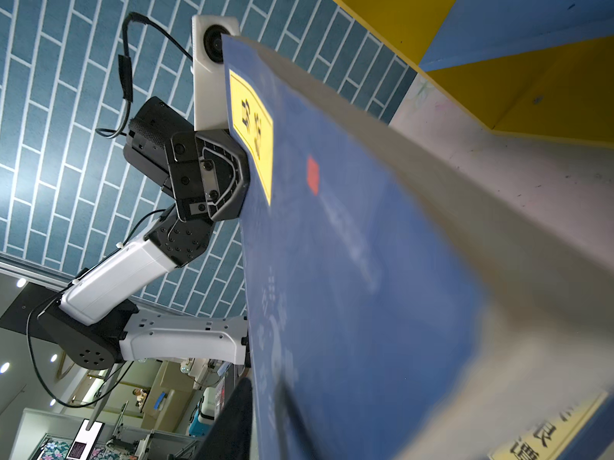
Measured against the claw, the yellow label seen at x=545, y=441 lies right.
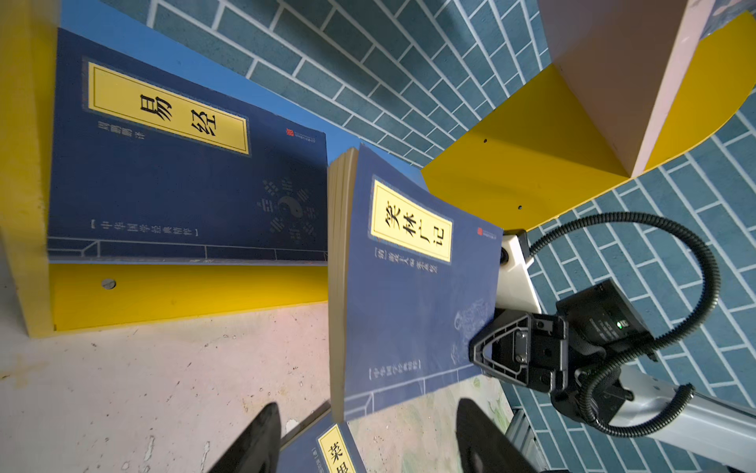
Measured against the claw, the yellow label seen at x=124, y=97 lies left.
